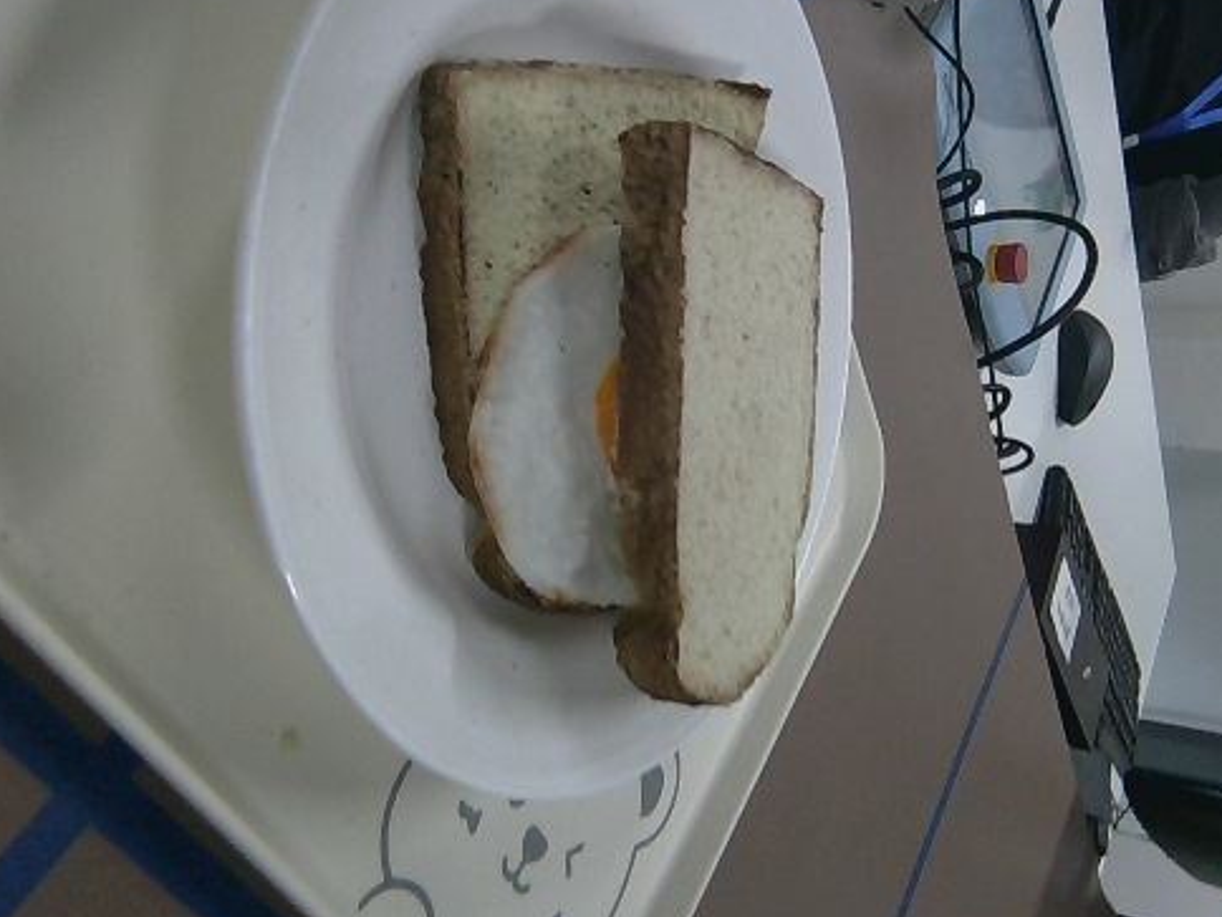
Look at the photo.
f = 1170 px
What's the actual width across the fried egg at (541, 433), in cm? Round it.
3 cm

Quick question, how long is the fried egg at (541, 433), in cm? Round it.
8 cm

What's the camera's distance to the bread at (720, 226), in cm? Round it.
27 cm

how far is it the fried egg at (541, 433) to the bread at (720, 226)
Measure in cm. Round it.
6 cm

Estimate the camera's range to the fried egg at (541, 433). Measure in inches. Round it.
11 in

